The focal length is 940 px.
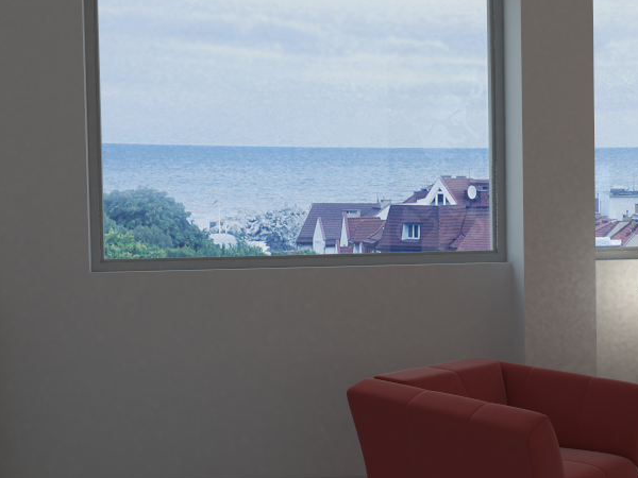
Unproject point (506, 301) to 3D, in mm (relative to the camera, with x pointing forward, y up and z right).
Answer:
(5495, -357, 1066)

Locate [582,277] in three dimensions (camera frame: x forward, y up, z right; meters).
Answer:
(5.34, -0.22, 1.44)

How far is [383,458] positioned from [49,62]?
2.83m

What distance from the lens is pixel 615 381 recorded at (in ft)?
14.6

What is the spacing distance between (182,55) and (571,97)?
85.6 inches

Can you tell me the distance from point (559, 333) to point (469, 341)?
1.62 ft

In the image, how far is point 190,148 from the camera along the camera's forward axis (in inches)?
212

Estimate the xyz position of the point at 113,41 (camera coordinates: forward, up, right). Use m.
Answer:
(5.33, 1.13, -1.18)

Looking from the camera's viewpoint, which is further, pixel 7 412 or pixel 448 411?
pixel 7 412

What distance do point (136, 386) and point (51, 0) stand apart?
2208 millimetres

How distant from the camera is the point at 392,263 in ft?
18.1

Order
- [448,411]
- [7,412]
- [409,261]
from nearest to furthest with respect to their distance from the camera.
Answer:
[448,411] → [7,412] → [409,261]

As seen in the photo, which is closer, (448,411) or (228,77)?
(448,411)

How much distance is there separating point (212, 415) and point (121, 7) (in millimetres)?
2382

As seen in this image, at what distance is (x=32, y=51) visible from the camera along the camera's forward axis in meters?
5.16

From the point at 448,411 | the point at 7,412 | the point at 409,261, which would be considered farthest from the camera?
the point at 409,261

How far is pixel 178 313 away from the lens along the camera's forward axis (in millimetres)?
5268

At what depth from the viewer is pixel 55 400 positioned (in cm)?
519

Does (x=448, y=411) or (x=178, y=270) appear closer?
(x=448, y=411)

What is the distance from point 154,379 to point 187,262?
0.69 metres

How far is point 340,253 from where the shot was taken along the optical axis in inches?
217

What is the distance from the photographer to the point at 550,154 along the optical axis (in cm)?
531

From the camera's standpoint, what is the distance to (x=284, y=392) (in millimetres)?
5344
